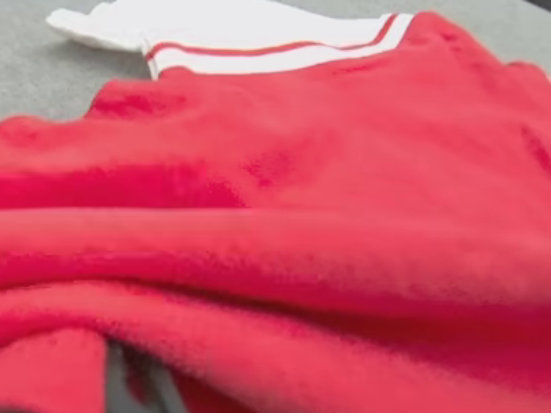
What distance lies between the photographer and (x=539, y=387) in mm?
139

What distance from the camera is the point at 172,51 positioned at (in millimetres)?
262

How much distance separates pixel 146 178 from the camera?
7.02 inches

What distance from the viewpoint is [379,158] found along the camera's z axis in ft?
0.74

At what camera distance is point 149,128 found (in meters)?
0.20

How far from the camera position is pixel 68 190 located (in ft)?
0.55

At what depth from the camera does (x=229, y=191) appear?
0.620 ft

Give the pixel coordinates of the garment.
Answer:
(297,222)
